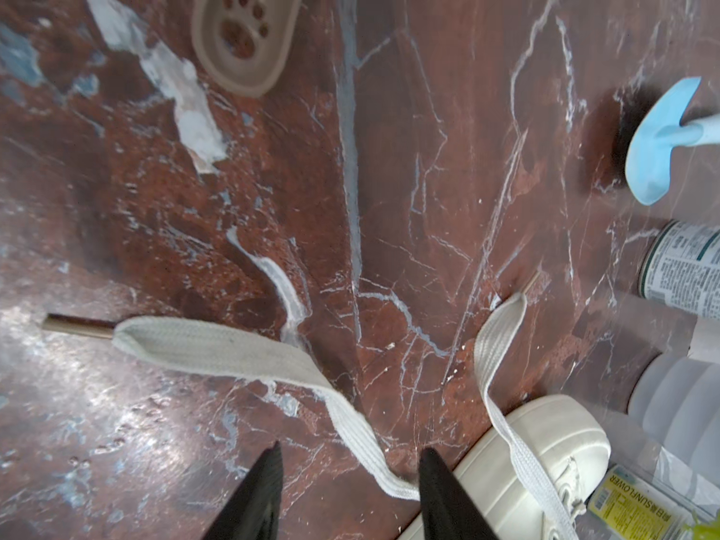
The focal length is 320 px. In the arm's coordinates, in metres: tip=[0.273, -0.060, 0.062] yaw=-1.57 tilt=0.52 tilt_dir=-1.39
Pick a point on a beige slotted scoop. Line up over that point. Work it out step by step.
Beige slotted scoop: at (242, 32)
Going straight down, the gripper lands at: (286, 371)
Offset right in the picture ≈ -0.008 m
Offset up in the picture ≈ 0.107 m
Picture right, in the arm's axes = (cos(yaw), sin(yaw)) = (cos(-1.57), sin(-1.57)) = (0.001, -1.000)
Picture up, in the arm's axes = (-sin(yaw), cos(yaw)) = (1.000, 0.001)
Move = offset right × picture right + offset up × picture up = -0.008 × (0.001, -1.000) + 0.107 × (1.000, 0.001) = (0.107, 0.008) m
Target = tip + move = (0.273, -0.060) + (0.107, 0.008) = (0.380, -0.052) m
Distance to move = √(0.107² + 0.008²) = 0.107 m
Lined up before the move (within 0.02 m)? 0.107 ≥ 0.02, so no
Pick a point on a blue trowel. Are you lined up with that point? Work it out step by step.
Blue trowel: at (653, 135)
Going straight down, the gripper lands at: (286, 371)
Offset right in the picture ≈ 0.243 m
Offset up in the picture ≈ 0.089 m
Picture right, in the arm's axes = (cos(yaw), sin(yaw)) = (cos(-1.57), sin(-1.57)) = (0.001, -1.000)
Picture up, in the arm's axes = (-sin(yaw), cos(yaw)) = (1.000, 0.001)
Move = offset right × picture right + offset up × picture up = 0.243 × (0.001, -1.000) + 0.089 × (1.000, 0.001) = (0.089, -0.243) m
Target = tip + move = (0.273, -0.060) + (0.089, -0.243) = (0.362, -0.303) m
Distance to move = √(0.089² + (-0.243)²) = 0.259 m
Lined up (within 0.02 m)? 0.259 ≥ 0.02, so no
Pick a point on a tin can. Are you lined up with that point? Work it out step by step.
Tin can: at (707, 268)
Going straight down, the gripper lands at: (286, 371)
Offset right in the picture ≈ 0.340 m
Offset up in the picture ≈ -0.002 m
Picture right, in the arm's axes = (cos(yaw), sin(yaw)) = (cos(-1.57), sin(-1.57)) = (0.001, -1.000)
Picture up, in the arm's axes = (-sin(yaw), cos(yaw)) = (1.000, 0.001)
Move = offset right × picture right + offset up × picture up = 0.340 × (0.001, -1.000) + (-0.002) × (1.000, 0.001) = (-0.002, -0.340) m
Target = tip + move = (0.273, -0.060) + (-0.002, -0.340) = (0.271, -0.400) m
Distance to move = √((-0.002)² + (-0.340)²) = 0.340 m
Lined up (within 0.02 m)? 0.340 ≥ 0.02, so no
